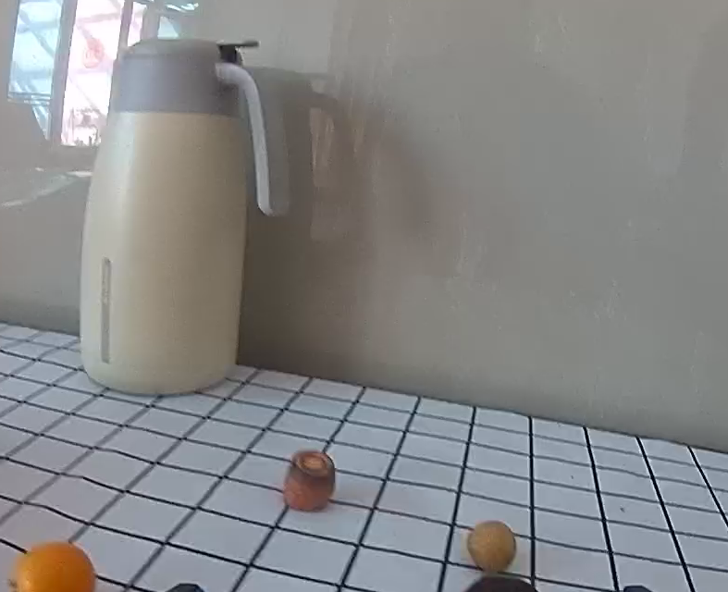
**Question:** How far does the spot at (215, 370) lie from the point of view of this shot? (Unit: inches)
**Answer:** Roughly 21.0 inches.

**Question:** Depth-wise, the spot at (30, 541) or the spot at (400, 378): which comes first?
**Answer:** The spot at (30, 541).

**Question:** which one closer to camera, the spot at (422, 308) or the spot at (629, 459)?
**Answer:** The spot at (629, 459).

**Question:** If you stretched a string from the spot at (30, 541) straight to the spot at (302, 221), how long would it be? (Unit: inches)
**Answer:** Roughly 14.5 inches.

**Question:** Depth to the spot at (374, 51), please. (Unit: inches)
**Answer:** Roughly 22.4 inches.

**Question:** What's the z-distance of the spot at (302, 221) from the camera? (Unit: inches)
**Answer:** Roughly 23.9 inches.

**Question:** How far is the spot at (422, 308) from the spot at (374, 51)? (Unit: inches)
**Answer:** Roughly 9.0 inches.

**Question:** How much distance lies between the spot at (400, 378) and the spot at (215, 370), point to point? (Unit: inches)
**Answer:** Roughly 6.6 inches.

